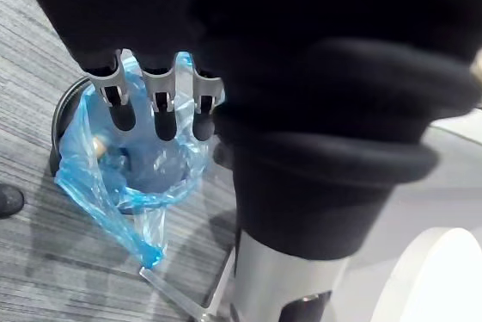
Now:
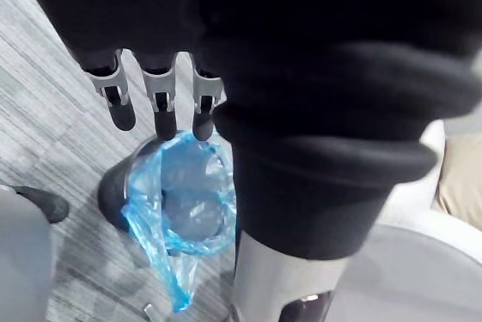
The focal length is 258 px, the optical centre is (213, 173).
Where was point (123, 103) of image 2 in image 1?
on the gripper
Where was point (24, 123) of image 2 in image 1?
out of view
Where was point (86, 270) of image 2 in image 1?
[65, 252]
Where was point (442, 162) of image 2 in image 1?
hidden
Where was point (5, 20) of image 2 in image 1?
out of view
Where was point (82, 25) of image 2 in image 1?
on the gripper
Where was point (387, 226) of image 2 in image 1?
hidden
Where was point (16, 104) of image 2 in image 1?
out of view
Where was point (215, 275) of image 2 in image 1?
[204, 223]
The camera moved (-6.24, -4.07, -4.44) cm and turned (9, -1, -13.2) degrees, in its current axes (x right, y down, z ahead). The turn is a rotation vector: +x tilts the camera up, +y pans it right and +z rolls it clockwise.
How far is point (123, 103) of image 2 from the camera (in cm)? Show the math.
In image 1: it moves with the camera, so can't triangulate
Estimated depth ≈ 15.8 cm
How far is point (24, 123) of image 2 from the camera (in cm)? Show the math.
In image 1: out of view, so can't triangulate
Estimated depth ≈ 51.7 cm
